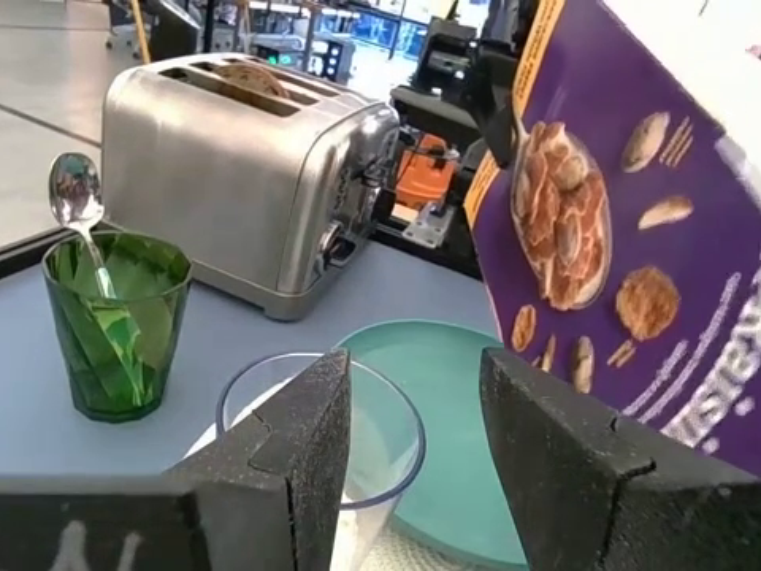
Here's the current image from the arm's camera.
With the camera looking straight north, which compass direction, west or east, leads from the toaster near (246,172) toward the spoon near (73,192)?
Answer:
West.
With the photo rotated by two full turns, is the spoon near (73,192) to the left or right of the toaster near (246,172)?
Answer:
Left.
